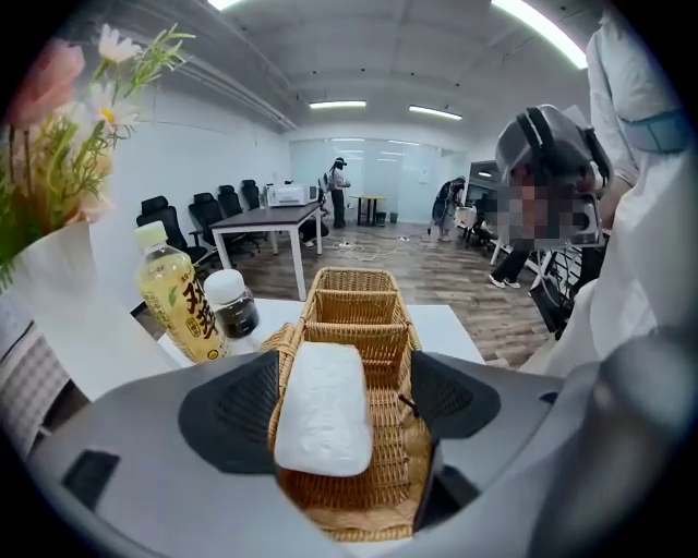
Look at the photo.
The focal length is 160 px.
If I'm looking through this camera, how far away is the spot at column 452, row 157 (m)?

3.64

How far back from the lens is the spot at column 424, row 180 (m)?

4.05

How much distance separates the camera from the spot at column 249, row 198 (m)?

2.81

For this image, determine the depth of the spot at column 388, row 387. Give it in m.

0.19

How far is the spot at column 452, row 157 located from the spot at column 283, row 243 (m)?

5.03

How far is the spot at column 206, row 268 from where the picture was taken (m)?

1.88

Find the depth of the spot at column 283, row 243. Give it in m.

2.81

